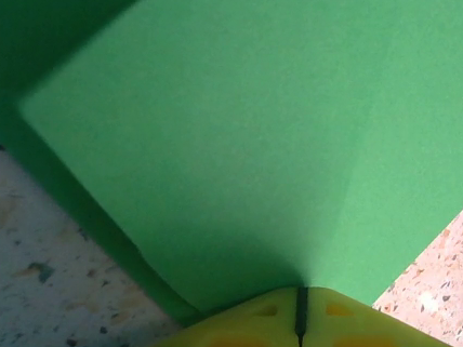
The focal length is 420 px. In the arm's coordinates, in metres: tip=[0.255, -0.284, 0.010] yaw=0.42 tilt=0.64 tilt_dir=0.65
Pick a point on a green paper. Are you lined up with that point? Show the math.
Green paper: pixel (285, 120)
Spot straight below the gripper: (299, 310)
Error right in the image ≈ -0.003 m
Error up in the image ≈ 0.044 m
Image right, in the arm's axes = (cos(yaw), sin(yaw)) = (cos(0.42), sin(0.42)) = (0.913, 0.408)
Image up, in the arm's axes = (-sin(yaw), cos(yaw)) = (-0.408, 0.913)
Move = error right × image right + error up × image up = -0.003 × (0.913, 0.408) + 0.044 × (-0.408, 0.913) = (-0.021, 0.039) m
New position = tip + move = (0.255, -0.284) + (-0.021, 0.039) = (0.234, -0.245) m
Length of the move = √((-0.021)² + 0.039²) = 0.044 m
Lined up (within 0.02 m)? 0.044 ≥ 0.02, so no
